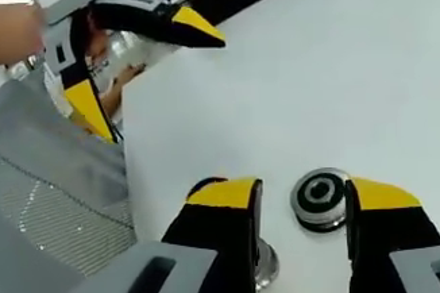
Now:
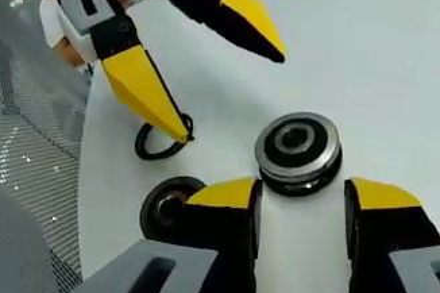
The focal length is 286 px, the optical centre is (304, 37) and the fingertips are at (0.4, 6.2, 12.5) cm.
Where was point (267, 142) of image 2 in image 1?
[299, 194]
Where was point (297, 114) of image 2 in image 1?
[321, 169]
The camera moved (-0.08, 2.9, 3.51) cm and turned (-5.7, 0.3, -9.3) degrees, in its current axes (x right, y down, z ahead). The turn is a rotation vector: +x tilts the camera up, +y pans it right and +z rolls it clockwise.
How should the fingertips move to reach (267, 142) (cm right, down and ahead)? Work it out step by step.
Same point in image 1: (299, 194)
Lens distortion: too large to triangulate
Depth by eye ≈ 13.4 cm
Right of the camera ≈ -1.8 cm
Down from the camera ≈ 5.2 cm
From the fingertips = (right, down, depth) - fingertips = (-1.8, 5.2, 13.4) - (0.4, 6.2, 12.5) = (-2.2, -1.0, 0.9) cm
Between the fingers? maybe
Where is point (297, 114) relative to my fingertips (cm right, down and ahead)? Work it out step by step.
Same point in image 1: (321, 169)
Lens distortion: too large to triangulate
Depth by eye ≈ 14.7 cm
Right of the camera = (x - centre x) × depth / focal length = (297 - 304) × 14.7 / 286 = -0.4 cm
Down from the camera = (y - centre y) × depth / focal length = (114 - 37) × 14.7 / 286 = 4.0 cm
From the fingertips = (right, down, depth) - fingertips = (-0.4, 4.0, 14.7) - (0.4, 6.2, 12.5) = (-0.8, -2.2, 2.2) cm
Between the fingers? no
